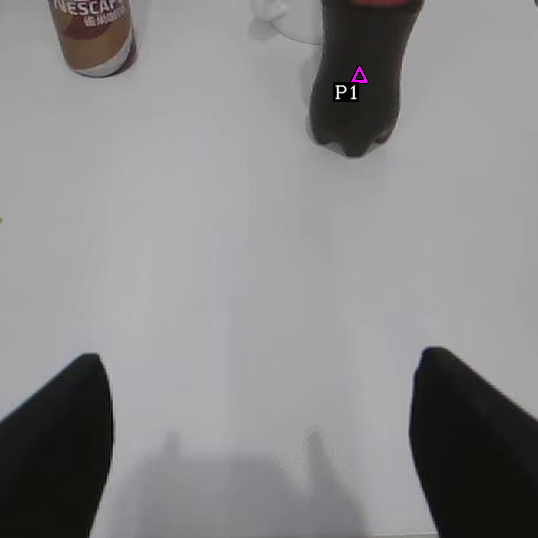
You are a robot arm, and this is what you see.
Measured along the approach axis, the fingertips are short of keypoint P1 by eleven inches.
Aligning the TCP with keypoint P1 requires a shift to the right.
